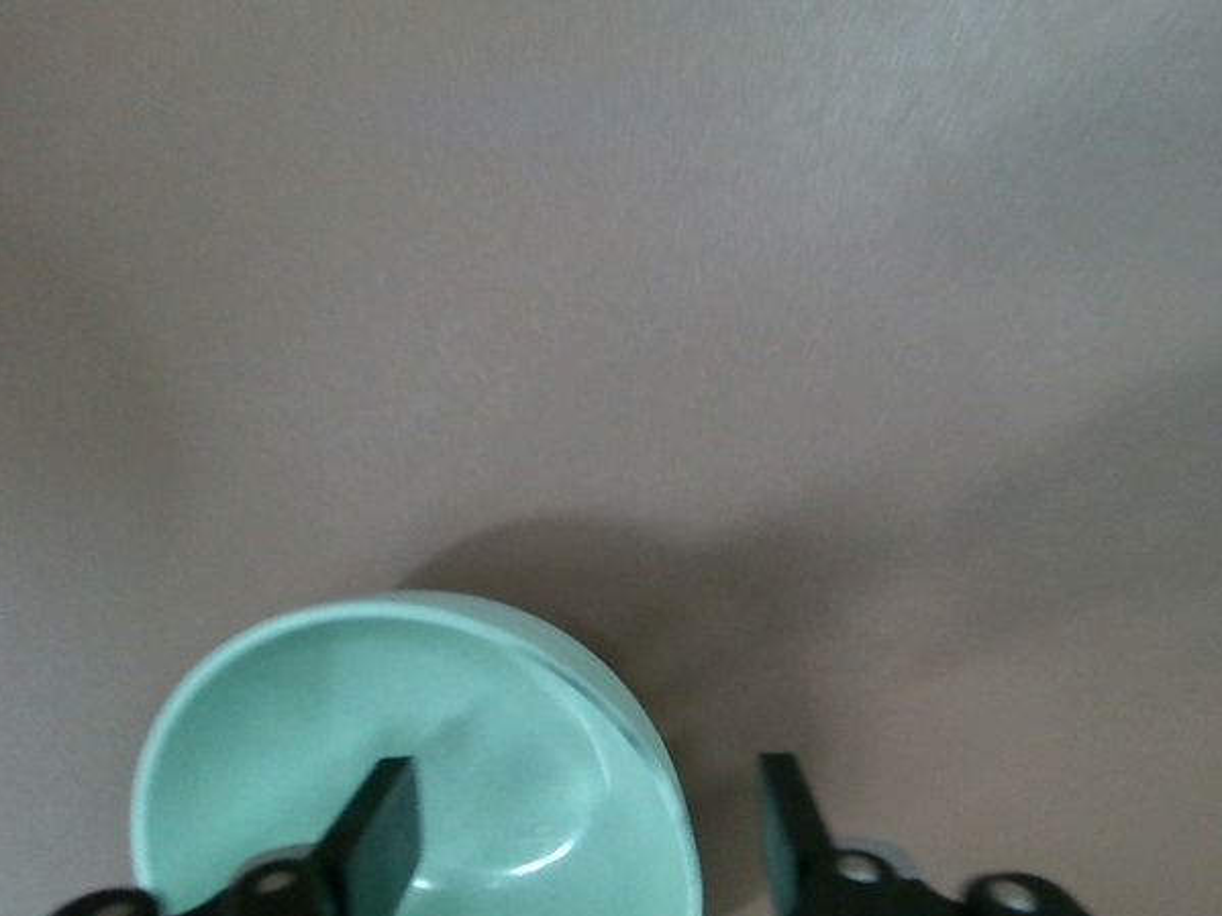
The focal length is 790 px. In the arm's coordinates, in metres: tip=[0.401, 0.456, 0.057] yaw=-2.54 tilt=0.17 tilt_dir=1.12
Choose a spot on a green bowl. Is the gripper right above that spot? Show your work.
Green bowl: at (557, 872)
Where the gripper would land: (627, 675)
Error right in the picture ≈ -0.016 m
Error up in the picture ≈ -0.047 m
Picture right, in the arm's axes = (cos(yaw), sin(yaw)) = (cos(-2.54), sin(-2.54)) = (-0.824, -0.566)
Picture up, in the arm's axes = (-sin(yaw), cos(yaw)) = (0.566, -0.824)
Move = error right · picture right + error up · picture up = -0.016 · (-0.824, -0.566) + (-0.047) · (0.566, -0.824) = (-0.013, 0.048) m
Goal = tip + move = (0.401, 0.456) + (-0.013, 0.048) = (0.388, 0.504) m
Distance to move = √((-0.013)² + 0.048²) = 0.050 m
Lined up (within 0.02 m)? 0.050 ≥ 0.02, so no
